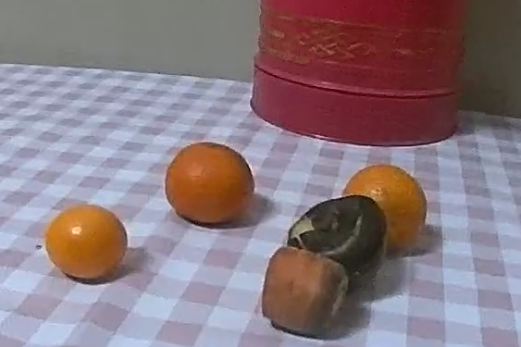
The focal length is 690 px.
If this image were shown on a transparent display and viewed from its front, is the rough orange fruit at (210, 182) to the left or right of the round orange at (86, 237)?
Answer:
Right.
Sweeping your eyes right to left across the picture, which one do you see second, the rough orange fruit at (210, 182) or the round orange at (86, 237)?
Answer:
The round orange.
